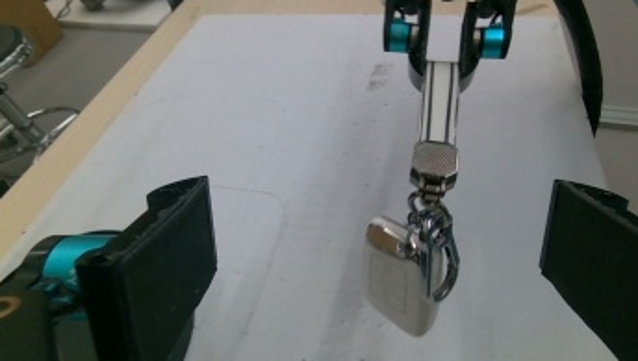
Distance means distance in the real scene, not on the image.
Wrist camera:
* **point-to-point distance the spot at pixel [421, 339]–the spot at pixel [2, 126]:** 1743 mm.
* **the spot at pixel [97, 152] camera depth:** 442 mm.
* **the spot at pixel [102, 8]–the spot at pixel [153, 117] distance:** 2112 mm.
* **farther from camera (the spot at pixel [102, 8] vs the spot at pixel [421, 339]):** The spot at pixel [102, 8].
* **the spot at pixel [2, 126] compared to the spot at pixel [371, 21], nearer:** The spot at pixel [371, 21].
* **spatial distance the spot at pixel [371, 21] to the spot at pixel [97, 152]:** 376 mm.
* **nearer item, the spot at pixel [17, 154] vs the spot at pixel [153, 117]:** The spot at pixel [153, 117].
